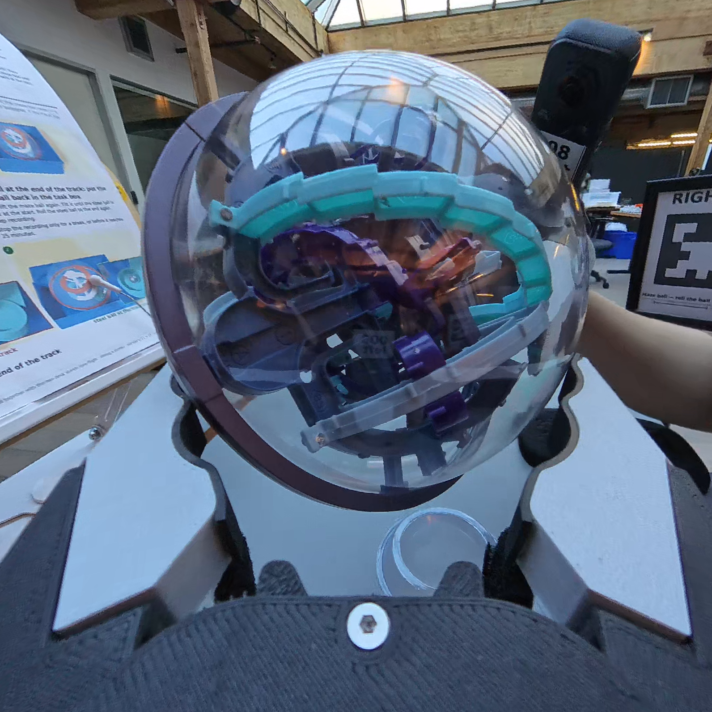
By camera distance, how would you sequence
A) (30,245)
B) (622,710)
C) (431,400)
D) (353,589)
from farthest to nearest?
(30,245) → (353,589) → (431,400) → (622,710)

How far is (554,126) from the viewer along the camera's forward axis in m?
0.220

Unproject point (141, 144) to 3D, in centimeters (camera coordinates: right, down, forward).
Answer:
(-279.8, -276.0, 514.5)

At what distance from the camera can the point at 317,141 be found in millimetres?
103

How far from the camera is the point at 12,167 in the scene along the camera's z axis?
34.3 centimetres

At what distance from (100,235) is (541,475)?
1.527ft

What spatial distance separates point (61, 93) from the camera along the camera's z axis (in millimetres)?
4154

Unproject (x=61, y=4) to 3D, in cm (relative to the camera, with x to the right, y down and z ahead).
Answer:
(-295.7, -352.8, 408.6)

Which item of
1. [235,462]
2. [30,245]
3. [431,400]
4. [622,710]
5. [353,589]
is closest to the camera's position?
[622,710]

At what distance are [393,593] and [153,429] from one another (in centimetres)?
26.1

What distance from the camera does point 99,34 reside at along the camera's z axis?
4.482 m

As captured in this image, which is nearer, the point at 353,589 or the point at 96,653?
the point at 96,653

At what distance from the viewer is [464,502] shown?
0.353m

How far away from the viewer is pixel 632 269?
2.777 ft

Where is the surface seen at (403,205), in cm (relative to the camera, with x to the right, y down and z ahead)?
(1.3, -3.9, 9.6)

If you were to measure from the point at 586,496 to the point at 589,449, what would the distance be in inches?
0.57

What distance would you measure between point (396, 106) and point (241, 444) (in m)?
0.104

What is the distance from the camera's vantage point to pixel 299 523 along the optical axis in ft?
1.132

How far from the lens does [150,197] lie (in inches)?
4.01

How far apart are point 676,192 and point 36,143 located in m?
1.055

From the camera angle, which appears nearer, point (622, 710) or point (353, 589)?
point (622, 710)

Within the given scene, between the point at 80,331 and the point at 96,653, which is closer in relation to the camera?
the point at 96,653

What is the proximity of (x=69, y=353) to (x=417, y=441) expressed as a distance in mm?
353
